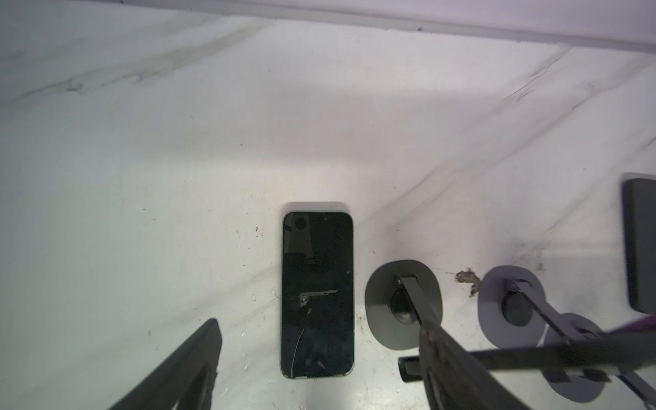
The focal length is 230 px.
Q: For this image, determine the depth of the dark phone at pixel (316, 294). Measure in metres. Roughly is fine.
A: About 0.23m.
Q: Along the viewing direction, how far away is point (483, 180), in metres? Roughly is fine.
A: About 0.27m.
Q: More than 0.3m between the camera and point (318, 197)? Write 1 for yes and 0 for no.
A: 0
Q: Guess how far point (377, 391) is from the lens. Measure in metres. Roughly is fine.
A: About 0.23m.
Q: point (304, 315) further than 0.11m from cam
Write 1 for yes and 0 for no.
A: 1
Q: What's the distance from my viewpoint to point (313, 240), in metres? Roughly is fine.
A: About 0.23m.
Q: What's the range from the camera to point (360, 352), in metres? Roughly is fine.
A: About 0.23m.
